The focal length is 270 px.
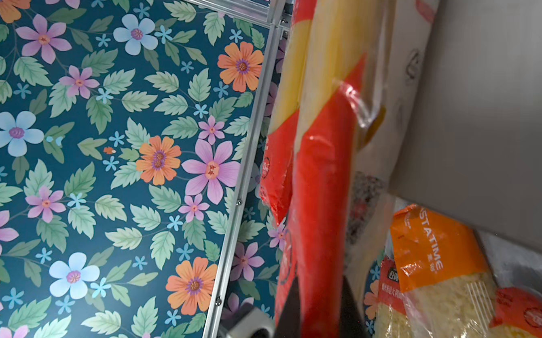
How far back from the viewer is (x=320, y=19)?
0.274 ft

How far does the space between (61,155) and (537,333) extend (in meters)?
0.849

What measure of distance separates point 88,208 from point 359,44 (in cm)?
72.9

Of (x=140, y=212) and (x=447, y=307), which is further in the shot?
(x=140, y=212)

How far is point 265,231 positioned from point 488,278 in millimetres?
480

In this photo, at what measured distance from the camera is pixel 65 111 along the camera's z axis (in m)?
0.650

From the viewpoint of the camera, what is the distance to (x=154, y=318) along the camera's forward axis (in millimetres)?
697

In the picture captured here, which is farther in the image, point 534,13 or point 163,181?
point 163,181

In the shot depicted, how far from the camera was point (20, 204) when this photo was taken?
656 mm

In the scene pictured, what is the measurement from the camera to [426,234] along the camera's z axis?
474mm

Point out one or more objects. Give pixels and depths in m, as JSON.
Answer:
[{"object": "orange bag", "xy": [436, 268], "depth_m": 0.444}]

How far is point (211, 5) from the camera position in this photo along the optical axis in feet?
2.120

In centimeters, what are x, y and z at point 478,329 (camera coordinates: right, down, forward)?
(29.6, 21.5, 37.0)

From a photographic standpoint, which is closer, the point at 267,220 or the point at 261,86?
the point at 261,86

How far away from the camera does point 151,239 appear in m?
0.688

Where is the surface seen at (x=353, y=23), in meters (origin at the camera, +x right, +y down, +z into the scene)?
(0.025, -0.042, 0.075)

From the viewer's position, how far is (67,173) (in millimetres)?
661

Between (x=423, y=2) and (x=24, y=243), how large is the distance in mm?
814
